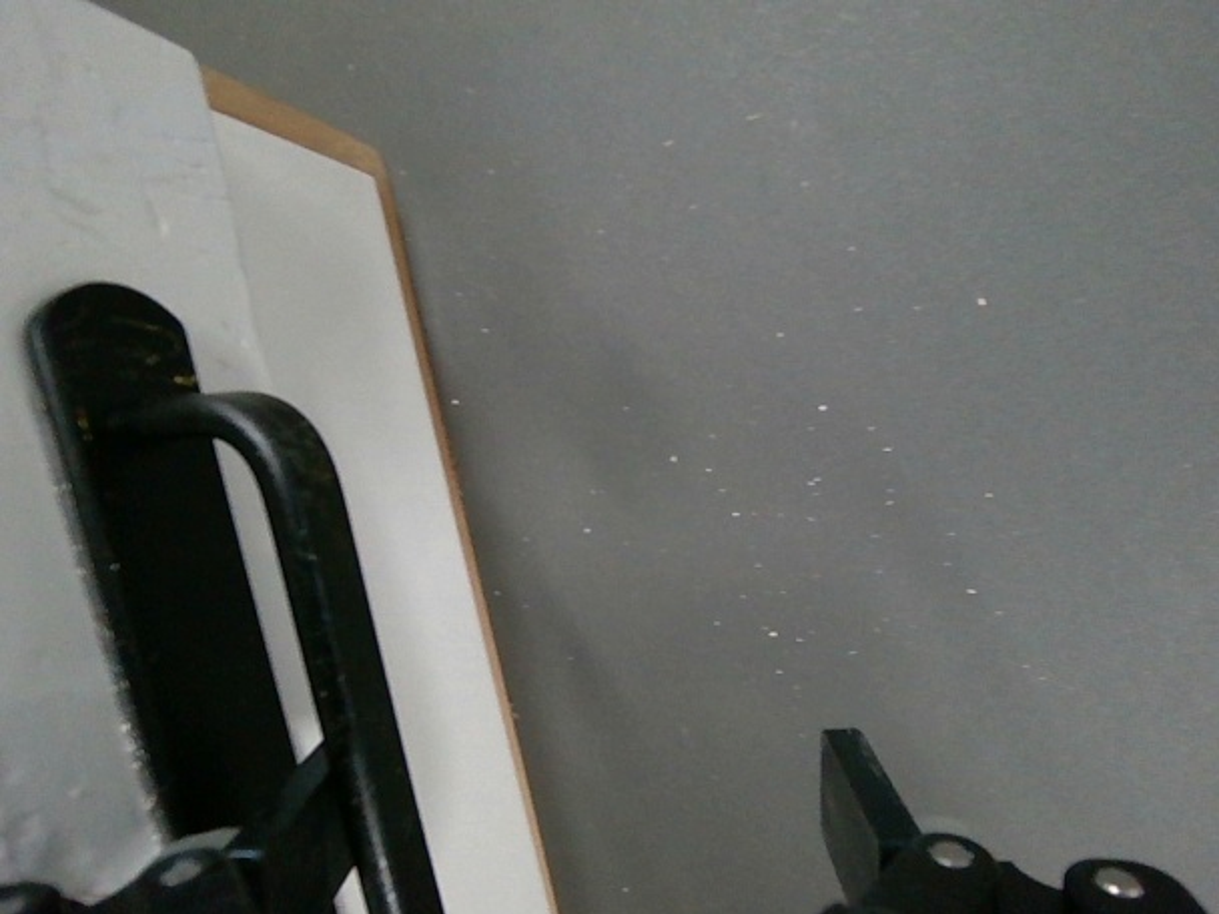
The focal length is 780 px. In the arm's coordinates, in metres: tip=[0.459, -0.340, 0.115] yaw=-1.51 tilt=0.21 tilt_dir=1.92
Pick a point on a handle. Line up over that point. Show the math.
Handle: at (303, 602)
Where the gripper would land: (689, 609)
Offset right in the picture: about -0.033 m
Offset up in the picture: about 0.052 m
Picture right, in the arm's axes = (cos(yaw), sin(yaw)) = (cos(-1.51), sin(-1.51)) = (0.061, -0.998)
Picture up, in the arm's axes = (-sin(yaw), cos(yaw)) = (0.998, 0.061)
Move = offset right * picture right + offset up * picture up = -0.033 * (0.061, -0.998) + 0.052 * (0.998, 0.061) = (0.050, 0.036) m
Goal = tip + move = (0.459, -0.340) + (0.050, 0.036) = (0.509, -0.304) m
Distance to move = sqrt(0.050^2 + 0.036^2) = 0.062 m
Lined up before moving (within 0.02 m)? 0.062 >= 0.02, so no
